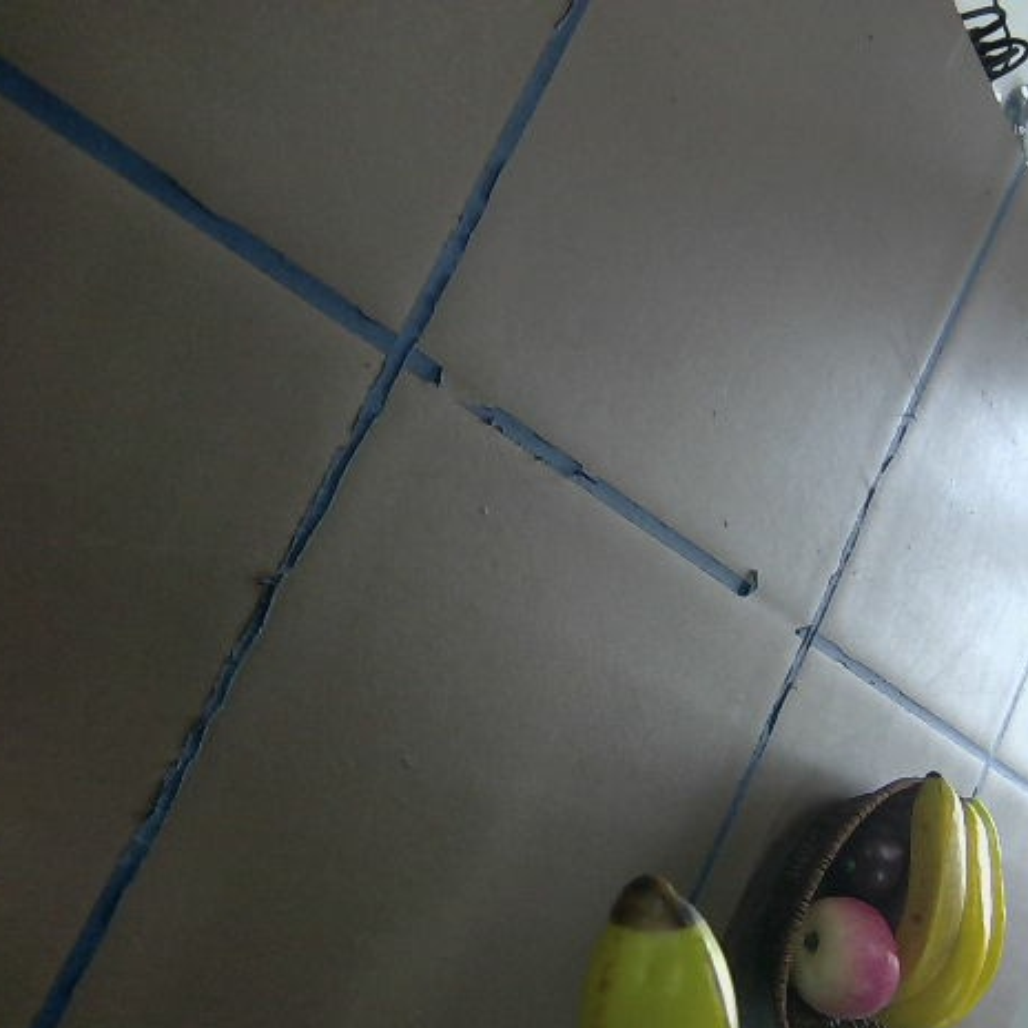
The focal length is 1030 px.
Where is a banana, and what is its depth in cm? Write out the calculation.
Pixel: (659, 1002)
Edges: (590, 969), (727, 969)
Apparent span = 727 - 590 = 137 px
True span ~ 2.8 cm
Distance from the camera = focal length * true span / apparent span = 1030 * 2.8 / 137 = 21.1 cm
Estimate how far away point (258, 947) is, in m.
0.454
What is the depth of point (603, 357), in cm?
51.8
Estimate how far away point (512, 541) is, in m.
0.503
